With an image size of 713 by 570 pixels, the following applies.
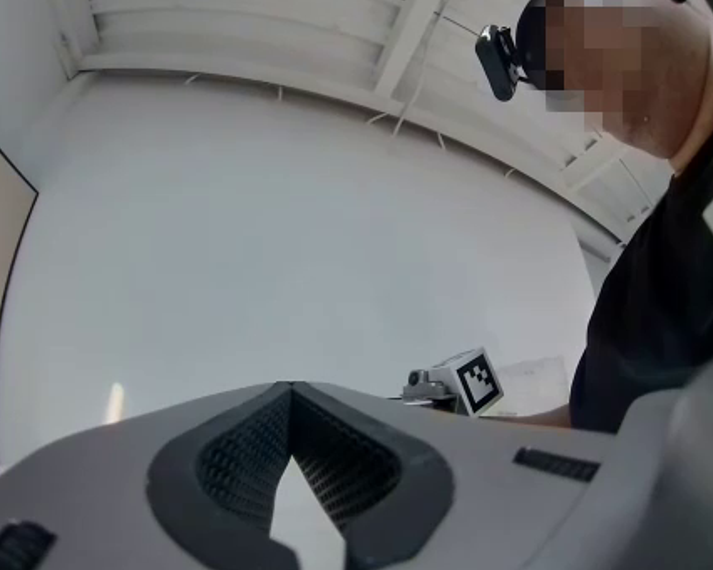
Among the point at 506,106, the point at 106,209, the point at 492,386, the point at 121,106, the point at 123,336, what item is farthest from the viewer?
the point at 506,106

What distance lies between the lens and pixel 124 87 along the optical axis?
869 mm

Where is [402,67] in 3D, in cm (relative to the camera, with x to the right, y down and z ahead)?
(31.4, -115.7, 112.6)

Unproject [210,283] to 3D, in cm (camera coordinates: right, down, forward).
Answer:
(-51.7, 0.1, 80.4)

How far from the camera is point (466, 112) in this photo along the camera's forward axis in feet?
5.196

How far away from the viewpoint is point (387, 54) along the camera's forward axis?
3.585 ft

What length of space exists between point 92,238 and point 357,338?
112.7cm

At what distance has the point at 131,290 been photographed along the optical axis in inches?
26.38

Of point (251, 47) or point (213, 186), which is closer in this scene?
point (213, 186)

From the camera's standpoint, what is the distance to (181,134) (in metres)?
0.936

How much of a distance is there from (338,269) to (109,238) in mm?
944

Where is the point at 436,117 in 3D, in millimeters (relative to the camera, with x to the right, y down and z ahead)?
(552, -1036, 1442)

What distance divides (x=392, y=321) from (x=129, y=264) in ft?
3.442

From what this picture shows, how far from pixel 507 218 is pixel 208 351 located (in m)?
1.938

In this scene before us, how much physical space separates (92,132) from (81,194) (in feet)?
1.484

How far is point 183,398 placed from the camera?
657mm

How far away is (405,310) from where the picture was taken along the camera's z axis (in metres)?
1.097

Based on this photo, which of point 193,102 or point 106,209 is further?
point 193,102

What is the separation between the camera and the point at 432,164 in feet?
5.116

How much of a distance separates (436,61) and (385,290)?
1433 mm

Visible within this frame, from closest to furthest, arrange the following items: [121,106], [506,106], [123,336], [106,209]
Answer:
[123,336], [106,209], [121,106], [506,106]

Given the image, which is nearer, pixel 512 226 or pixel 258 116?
pixel 258 116

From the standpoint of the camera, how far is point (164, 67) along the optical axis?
882mm
